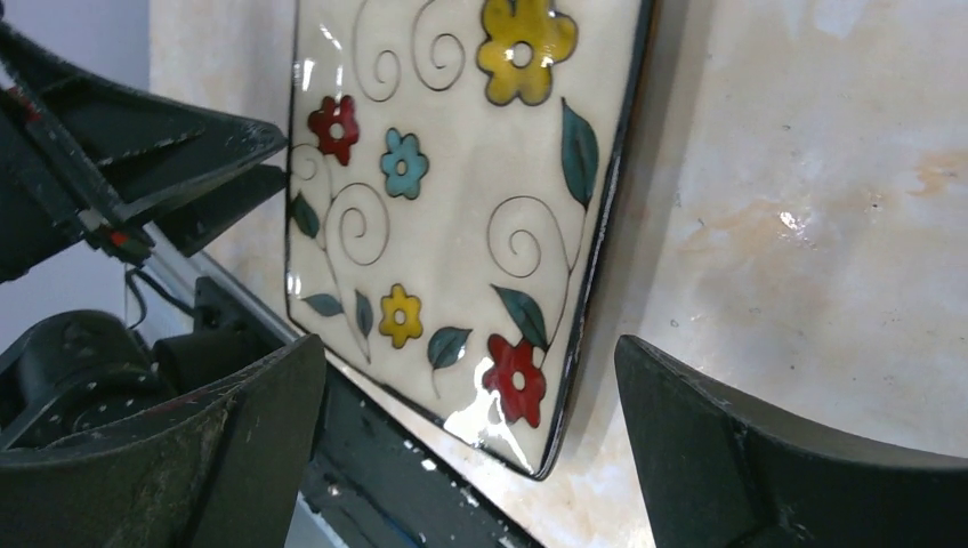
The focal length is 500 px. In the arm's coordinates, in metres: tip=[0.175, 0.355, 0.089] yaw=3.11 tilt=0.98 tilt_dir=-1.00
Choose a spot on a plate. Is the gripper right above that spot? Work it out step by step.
Plate: pixel (461, 97)
Going straight down, the gripper lands at: (568, 317)
Gap right in the picture ≈ -0.060 m
Gap up in the picture ≈ 0.092 m
Picture right, in the arm's axes = (cos(yaw), sin(yaw)) = (cos(3.11), sin(3.11)) = (-1.000, 0.032)
Picture up, in the arm's axes = (-sin(yaw), cos(yaw)) = (-0.032, -1.000)
Move = gap right × picture right + gap up × picture up = -0.060 × (-1.000, 0.032) + 0.092 × (-0.032, -1.000) = (0.057, -0.094) m
New position = tip + move = (0.175, 0.355) + (0.057, -0.094) = (0.232, 0.261) m
Length of the move = √(0.057² + (-0.094)²) = 0.110 m
Lined up (within 0.02 m)? 0.110 ≥ 0.02, so no
